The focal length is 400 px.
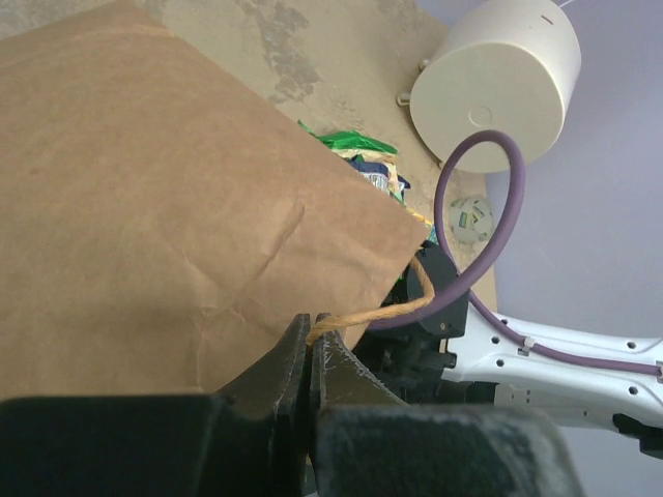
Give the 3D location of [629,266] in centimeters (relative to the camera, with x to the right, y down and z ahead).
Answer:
(53.9, 2.7, 73.3)

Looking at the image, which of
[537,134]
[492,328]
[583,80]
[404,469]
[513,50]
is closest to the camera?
[404,469]

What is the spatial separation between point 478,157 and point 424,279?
0.526 meters

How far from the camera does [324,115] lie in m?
0.597

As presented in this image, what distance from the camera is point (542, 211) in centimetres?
86.0

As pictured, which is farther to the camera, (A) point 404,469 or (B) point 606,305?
(B) point 606,305

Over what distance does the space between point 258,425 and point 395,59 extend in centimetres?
79.8

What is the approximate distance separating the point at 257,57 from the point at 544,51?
39.9cm

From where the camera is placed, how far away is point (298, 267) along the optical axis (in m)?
0.197

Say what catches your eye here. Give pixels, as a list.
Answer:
- tan loop handle [381,313]

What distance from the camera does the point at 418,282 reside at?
25.5cm

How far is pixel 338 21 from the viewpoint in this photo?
2.118 feet

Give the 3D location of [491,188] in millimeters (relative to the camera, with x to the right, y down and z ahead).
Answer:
(363, -148, 943)

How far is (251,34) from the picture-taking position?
0.526 metres

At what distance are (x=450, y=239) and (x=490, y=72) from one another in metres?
0.307

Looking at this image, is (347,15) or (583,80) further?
(583,80)

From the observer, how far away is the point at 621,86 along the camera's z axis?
2.517 ft

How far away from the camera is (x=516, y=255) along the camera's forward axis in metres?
0.896
